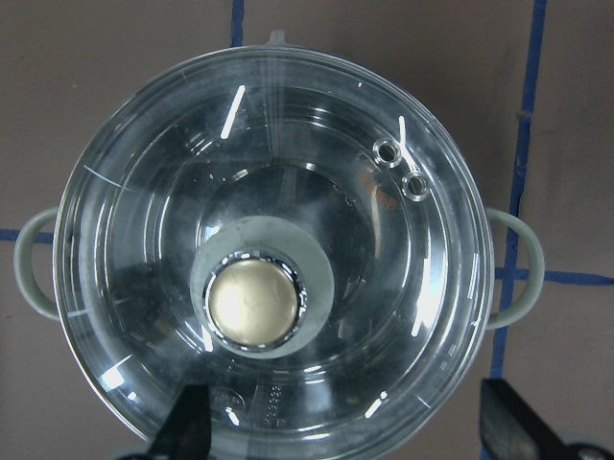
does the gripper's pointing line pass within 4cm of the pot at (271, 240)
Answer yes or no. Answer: No.
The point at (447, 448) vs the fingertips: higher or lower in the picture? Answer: Lower.
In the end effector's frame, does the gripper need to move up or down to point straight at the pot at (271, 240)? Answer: up
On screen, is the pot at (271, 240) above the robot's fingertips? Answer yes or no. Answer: Yes.
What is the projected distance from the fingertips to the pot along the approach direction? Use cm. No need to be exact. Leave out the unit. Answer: 4
